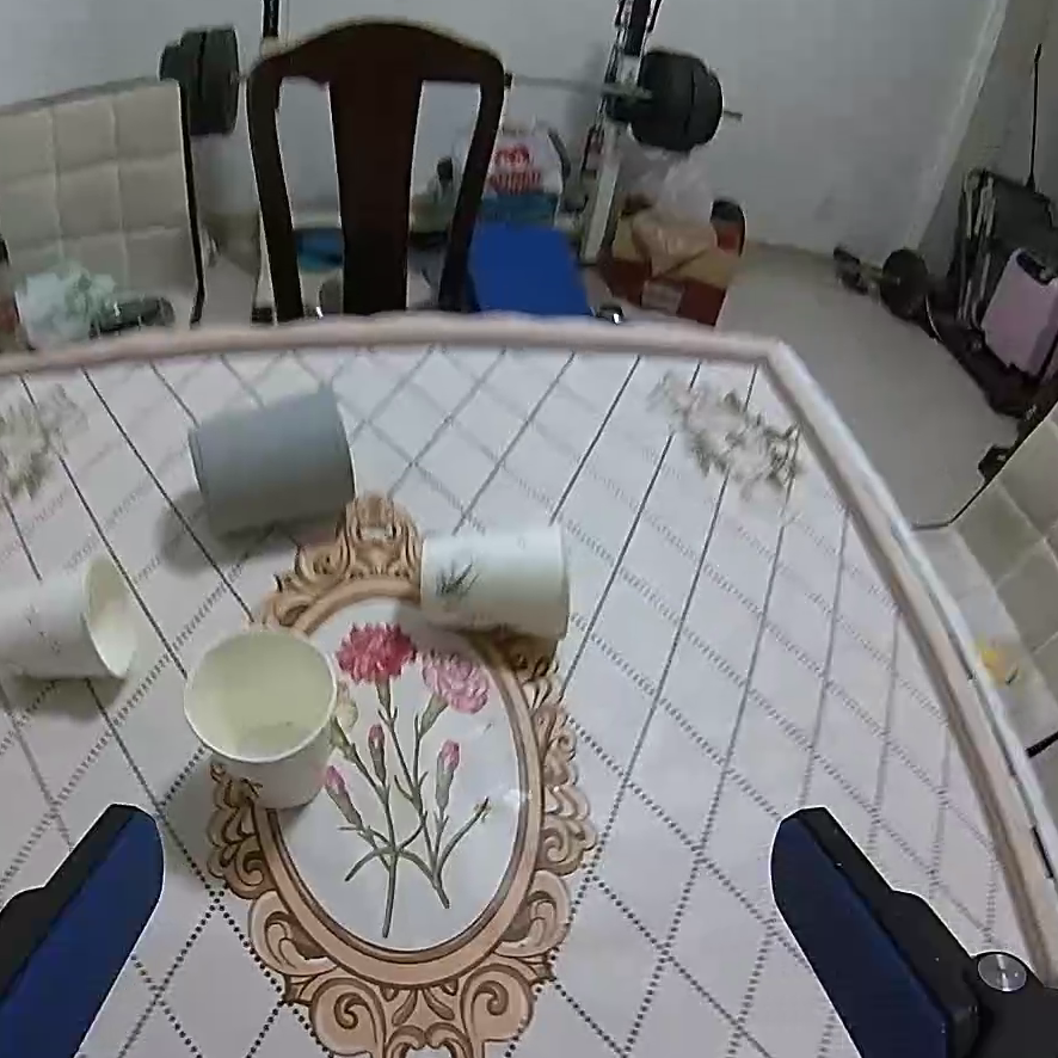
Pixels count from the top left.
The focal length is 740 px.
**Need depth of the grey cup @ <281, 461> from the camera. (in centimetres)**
45.5 centimetres

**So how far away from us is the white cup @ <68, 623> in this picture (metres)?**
0.374 metres

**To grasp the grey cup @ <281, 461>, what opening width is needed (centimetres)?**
9.9 centimetres

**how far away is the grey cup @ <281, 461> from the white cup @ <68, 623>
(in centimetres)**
16.8 centimetres

